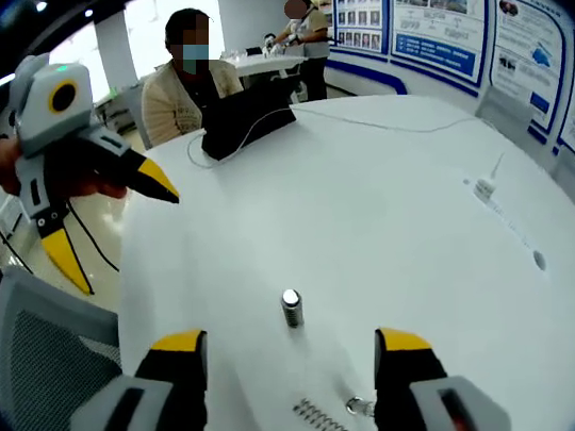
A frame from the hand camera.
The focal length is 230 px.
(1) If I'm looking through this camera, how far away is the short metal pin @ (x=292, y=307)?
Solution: 0.153 meters
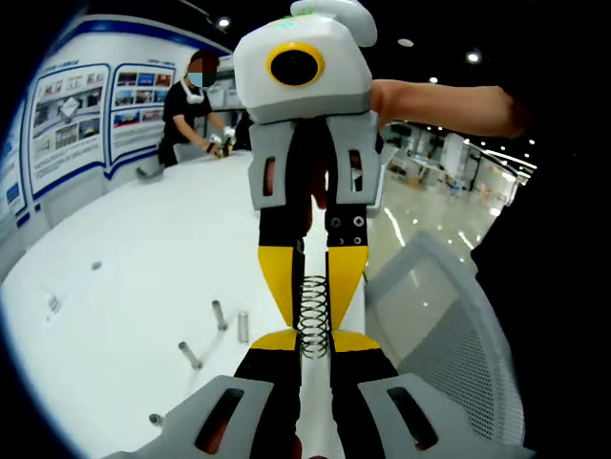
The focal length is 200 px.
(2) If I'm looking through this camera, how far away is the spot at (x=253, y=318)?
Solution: 0.288 meters
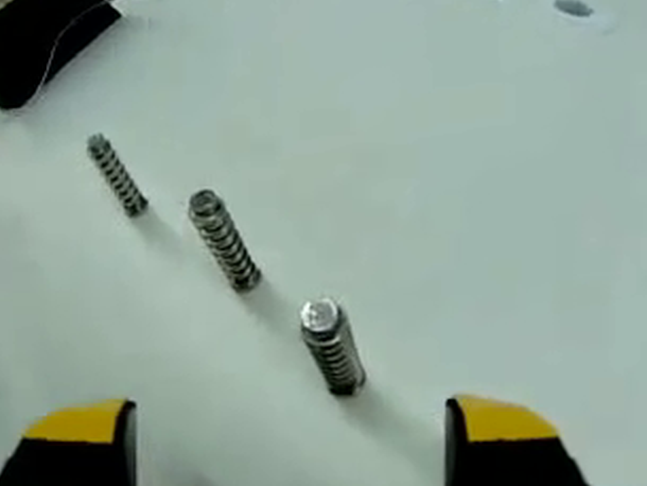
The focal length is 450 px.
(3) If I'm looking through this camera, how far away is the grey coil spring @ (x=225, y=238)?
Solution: 0.189 meters
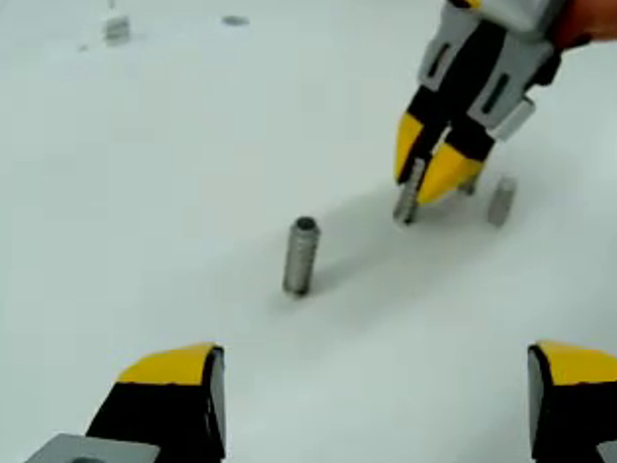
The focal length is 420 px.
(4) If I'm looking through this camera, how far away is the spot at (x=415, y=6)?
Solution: 0.689 meters
